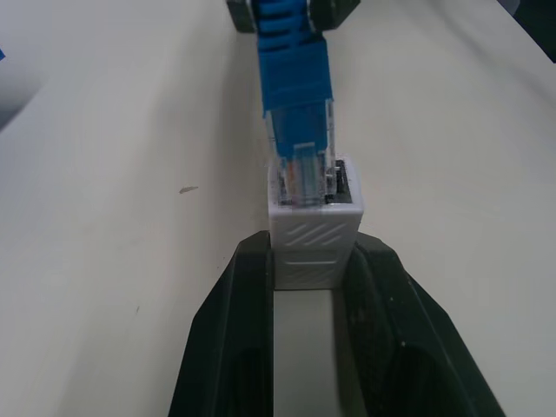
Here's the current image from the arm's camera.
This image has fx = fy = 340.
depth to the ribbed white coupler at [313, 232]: 0.076 m
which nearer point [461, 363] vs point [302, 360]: Point [461, 363]
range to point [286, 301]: 0.095 m
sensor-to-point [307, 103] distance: 0.066 m
